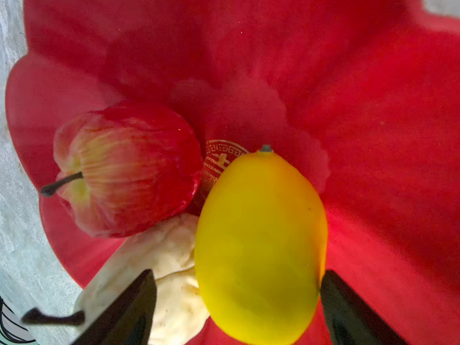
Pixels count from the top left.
(1) In a 1x2 grid whose cells are indexed by decreasing x, which cell contains the bowl seen at (405, 121), column 1 or column 0?
Solution: column 0
(2) Seen through the front of a slide of this image, which side holds the bowl seen at (405, 121), left or right?
Solution: right
